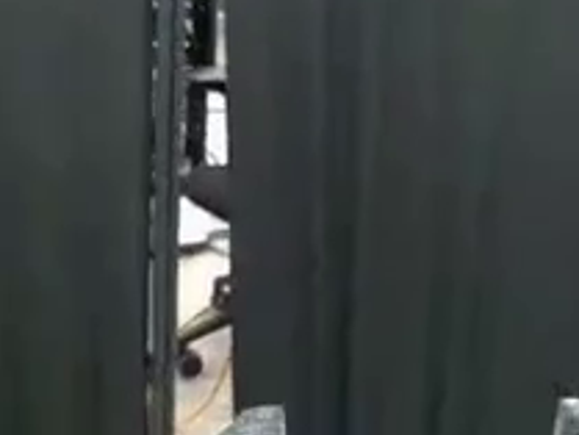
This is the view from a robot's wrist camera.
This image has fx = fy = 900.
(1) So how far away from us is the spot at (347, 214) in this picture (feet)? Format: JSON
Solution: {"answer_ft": 4.4}
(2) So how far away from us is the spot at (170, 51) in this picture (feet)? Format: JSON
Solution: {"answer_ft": 3.9}
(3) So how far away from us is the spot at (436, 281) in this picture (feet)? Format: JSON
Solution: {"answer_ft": 4.7}
